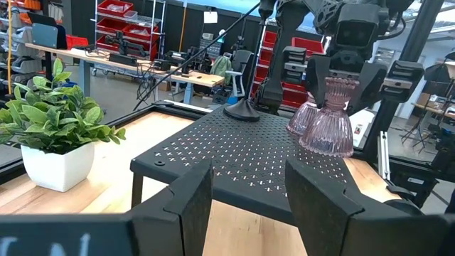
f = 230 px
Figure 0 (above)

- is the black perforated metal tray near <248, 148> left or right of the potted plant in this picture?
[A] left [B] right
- B
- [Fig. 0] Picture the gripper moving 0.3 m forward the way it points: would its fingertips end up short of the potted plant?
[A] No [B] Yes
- A
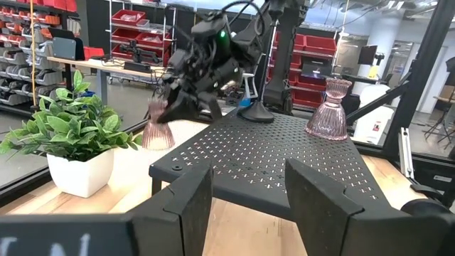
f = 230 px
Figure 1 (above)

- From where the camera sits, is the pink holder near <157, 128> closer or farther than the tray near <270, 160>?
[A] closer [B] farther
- B
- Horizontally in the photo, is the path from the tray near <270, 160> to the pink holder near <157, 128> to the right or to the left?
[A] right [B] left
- B
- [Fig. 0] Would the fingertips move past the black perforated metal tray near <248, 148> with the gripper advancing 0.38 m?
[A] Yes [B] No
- A
